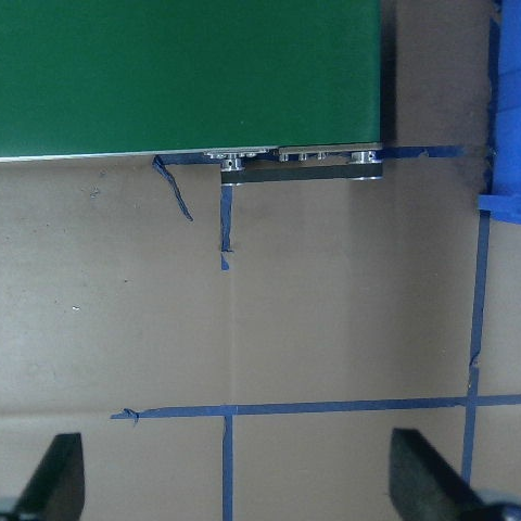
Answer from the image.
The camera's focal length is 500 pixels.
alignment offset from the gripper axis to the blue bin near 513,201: right by 245 mm, up by 78 mm
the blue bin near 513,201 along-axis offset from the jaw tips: 260 mm
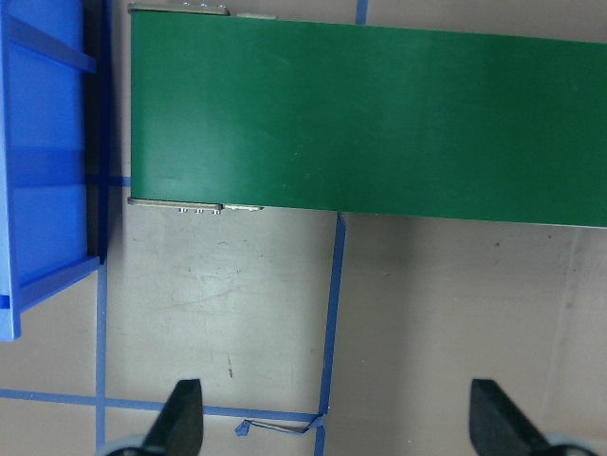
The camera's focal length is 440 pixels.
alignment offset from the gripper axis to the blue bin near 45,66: left by 223 mm, up by 166 mm
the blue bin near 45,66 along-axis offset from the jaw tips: 209 mm
